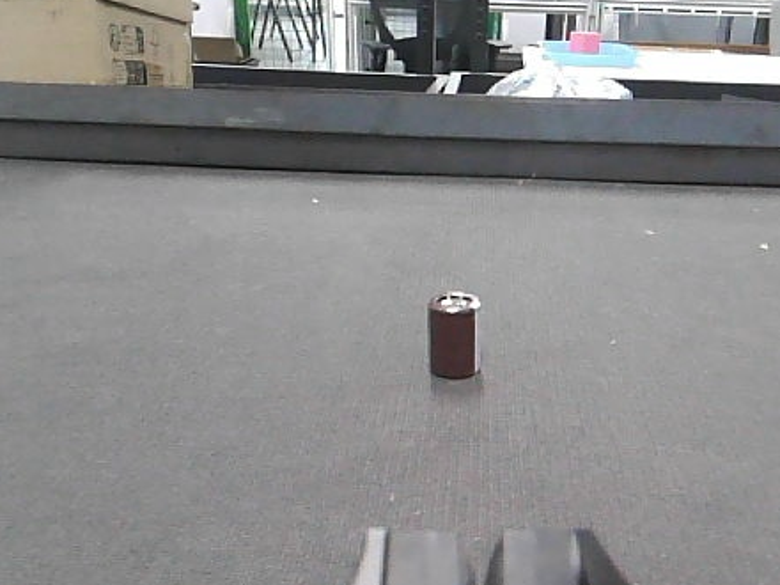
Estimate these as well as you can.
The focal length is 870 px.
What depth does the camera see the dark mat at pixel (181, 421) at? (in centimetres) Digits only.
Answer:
44.2
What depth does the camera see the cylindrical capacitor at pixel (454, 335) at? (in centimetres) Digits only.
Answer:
49.7
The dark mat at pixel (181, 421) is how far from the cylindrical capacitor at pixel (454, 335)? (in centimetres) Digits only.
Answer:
15.3
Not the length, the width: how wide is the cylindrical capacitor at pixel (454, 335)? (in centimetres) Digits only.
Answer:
2.7
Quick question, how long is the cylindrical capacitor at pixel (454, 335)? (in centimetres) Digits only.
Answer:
5.2
